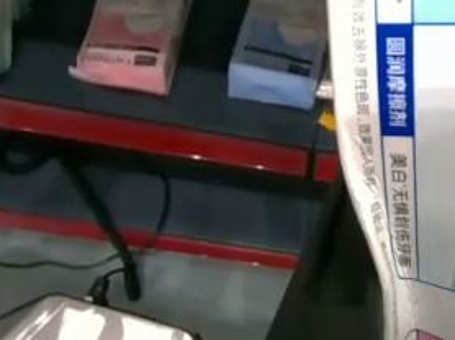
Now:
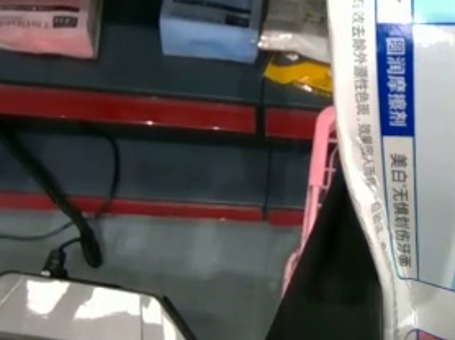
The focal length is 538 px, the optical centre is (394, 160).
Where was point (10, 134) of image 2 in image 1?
[75, 166]
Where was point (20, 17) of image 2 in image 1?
[107, 54]
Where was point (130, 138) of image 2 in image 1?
[182, 177]
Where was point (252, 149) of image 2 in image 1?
[301, 197]
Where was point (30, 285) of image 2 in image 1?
[71, 309]
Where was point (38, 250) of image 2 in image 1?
[83, 279]
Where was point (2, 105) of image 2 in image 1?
[78, 132]
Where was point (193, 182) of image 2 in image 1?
[237, 225]
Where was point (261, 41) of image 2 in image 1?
[319, 90]
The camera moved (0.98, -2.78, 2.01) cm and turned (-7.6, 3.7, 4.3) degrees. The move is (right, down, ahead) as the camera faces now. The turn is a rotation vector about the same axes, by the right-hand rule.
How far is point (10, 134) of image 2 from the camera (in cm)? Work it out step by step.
In image 1: (75, 166)
Lens distortion: too large to triangulate
Estimated depth ≈ 96.4 cm
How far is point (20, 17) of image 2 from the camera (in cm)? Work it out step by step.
In image 1: (107, 54)
Lens distortion: too large to triangulate
Estimated depth ≈ 59.0 cm
